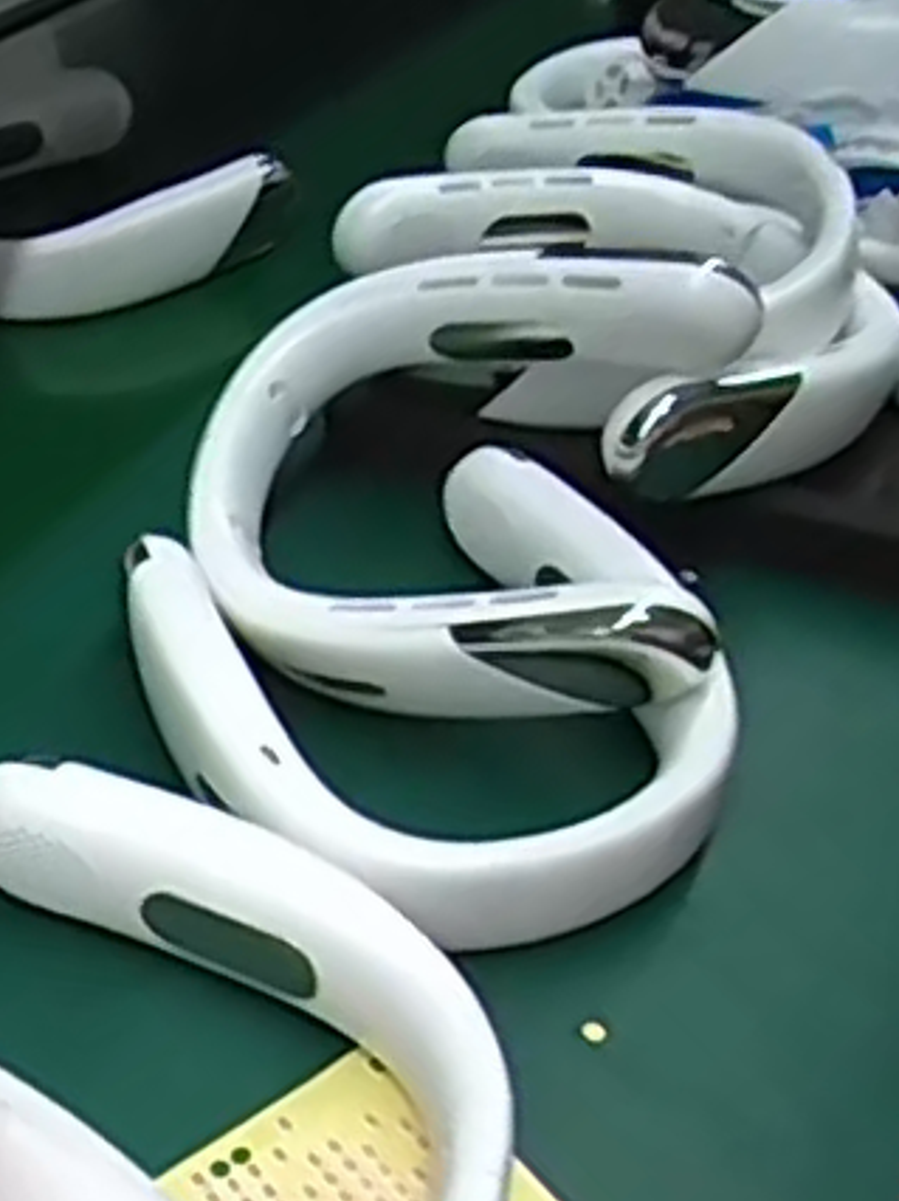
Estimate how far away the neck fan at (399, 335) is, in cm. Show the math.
Opposite edges: (249, 353), (740, 353)
Physical size: about 17.5 cm
Size in pixels = 740 - 249 = 491 px
Focal length: about 1570 px
Depth = focal length * physical size / size in pixels = 1570 * 17.5 / 491 = 56.0 cm
